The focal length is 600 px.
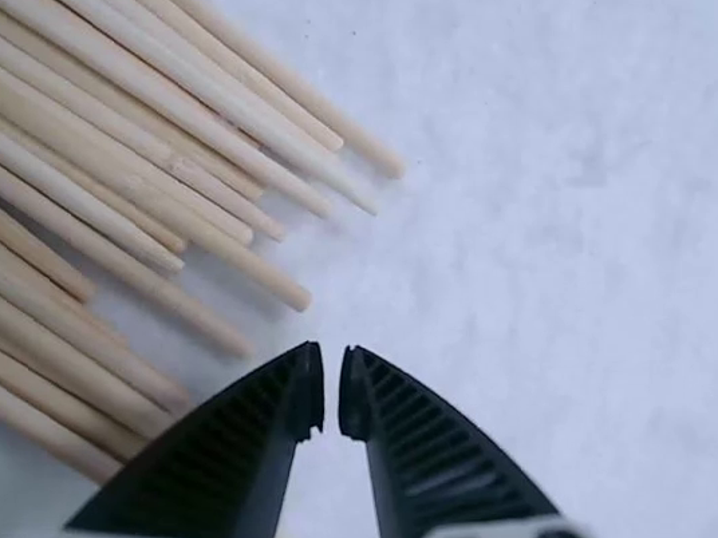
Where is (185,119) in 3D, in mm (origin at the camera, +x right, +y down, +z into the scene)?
(-40, -34, 140)

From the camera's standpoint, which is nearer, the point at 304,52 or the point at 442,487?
the point at 442,487

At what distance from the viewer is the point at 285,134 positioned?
14.4 centimetres

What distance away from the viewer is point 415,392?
11.1cm

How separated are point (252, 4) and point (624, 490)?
0.168 meters

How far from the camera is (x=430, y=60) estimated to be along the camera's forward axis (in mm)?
170

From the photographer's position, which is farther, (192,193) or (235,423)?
(192,193)

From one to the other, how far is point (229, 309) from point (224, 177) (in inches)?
1.24

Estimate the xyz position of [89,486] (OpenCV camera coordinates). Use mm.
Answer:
(-58, 47, 131)

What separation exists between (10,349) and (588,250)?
152mm

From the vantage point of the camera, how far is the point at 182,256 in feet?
0.470

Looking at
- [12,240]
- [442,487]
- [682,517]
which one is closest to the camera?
[442,487]

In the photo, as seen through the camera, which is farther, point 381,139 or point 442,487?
point 381,139

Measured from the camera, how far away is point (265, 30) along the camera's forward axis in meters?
0.157

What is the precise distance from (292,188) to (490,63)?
2.93 inches

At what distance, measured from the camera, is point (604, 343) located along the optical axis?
6.95 inches

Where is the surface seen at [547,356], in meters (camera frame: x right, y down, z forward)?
(0.053, 0.025, 0.170)

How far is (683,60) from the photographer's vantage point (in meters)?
0.200

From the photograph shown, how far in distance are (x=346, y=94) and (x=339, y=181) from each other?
0.028 metres

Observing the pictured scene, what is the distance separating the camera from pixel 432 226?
0.164 metres

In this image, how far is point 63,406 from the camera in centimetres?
12.9

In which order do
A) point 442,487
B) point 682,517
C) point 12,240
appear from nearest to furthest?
point 442,487, point 12,240, point 682,517
